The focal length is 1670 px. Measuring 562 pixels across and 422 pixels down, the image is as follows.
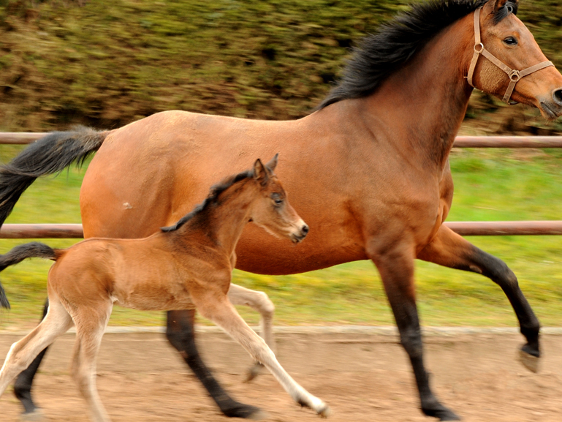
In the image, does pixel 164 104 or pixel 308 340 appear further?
pixel 164 104

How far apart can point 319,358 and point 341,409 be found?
1129 millimetres

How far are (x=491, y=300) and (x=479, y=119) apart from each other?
631cm

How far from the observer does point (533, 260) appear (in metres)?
14.1

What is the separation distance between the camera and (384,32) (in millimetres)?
9461

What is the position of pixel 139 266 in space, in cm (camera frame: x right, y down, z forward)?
(-68, 26, 796)

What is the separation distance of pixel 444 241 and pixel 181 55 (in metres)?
7.92

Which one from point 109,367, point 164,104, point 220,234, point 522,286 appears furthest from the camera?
point 164,104

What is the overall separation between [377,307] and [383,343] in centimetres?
169

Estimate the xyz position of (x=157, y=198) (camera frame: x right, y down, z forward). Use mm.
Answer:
(-677, -68, 9150)

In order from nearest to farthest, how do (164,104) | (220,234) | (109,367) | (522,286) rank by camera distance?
(220,234) → (109,367) → (522,286) → (164,104)

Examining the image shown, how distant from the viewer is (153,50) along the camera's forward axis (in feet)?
55.7

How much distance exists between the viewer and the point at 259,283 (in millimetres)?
12922

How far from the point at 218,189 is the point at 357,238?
1005 mm

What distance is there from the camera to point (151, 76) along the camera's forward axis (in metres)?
17.0

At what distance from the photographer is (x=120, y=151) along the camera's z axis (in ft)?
30.5

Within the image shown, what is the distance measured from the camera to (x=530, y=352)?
9.54 m

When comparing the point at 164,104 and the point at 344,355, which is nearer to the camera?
the point at 344,355

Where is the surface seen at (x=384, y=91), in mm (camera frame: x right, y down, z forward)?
(583, -673, 9375)

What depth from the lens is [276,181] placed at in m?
8.27

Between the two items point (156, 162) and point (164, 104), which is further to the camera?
point (164, 104)

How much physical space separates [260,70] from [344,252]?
28.9ft

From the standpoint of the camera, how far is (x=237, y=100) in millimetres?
17424
